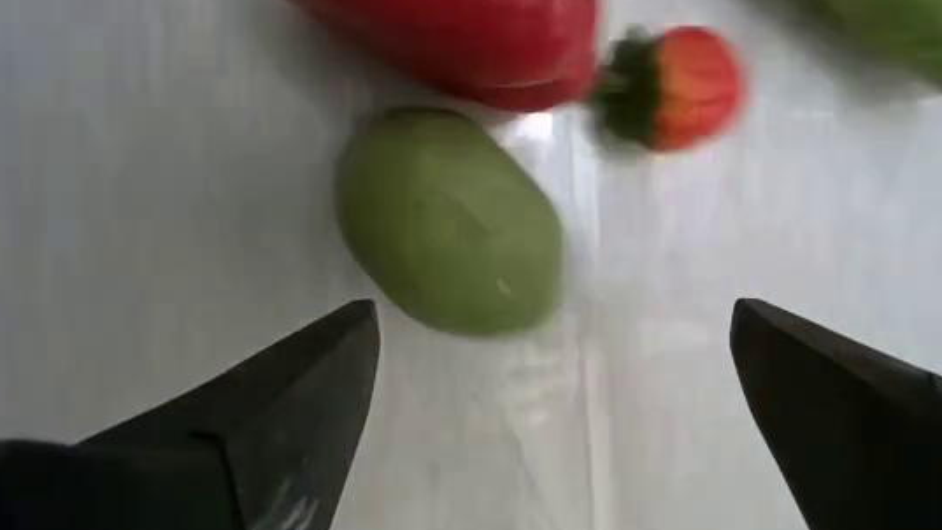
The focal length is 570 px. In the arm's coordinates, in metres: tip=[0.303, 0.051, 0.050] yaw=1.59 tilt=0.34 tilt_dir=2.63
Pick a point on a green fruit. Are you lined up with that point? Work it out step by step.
Green fruit: pixel (451, 229)
Where the gripper would land: (523, 298)
Gap right in the image ≈ -0.017 m
Gap up in the image ≈ 0.017 m
Image right, in the arm's axes = (cos(yaw), sin(yaw)) = (cos(1.59), sin(1.59)) = (-0.019, 1.000)
Image up, in the arm's axes = (-sin(yaw), cos(yaw)) = (-1.000, -0.019)
Move = gap right * image right + gap up * image up = -0.017 * (-0.019, 1.000) + 0.017 * (-1.000, -0.019) = (-0.017, -0.017) m
New position = tip + move = (0.303, 0.051) + (-0.017, -0.017) = (0.286, 0.034) m
Length of the move = sqrt((-0.017)^2 + (-0.017)^2) = 0.024 m
Lined up (within 0.02 m)? 0.024 >= 0.02, so no
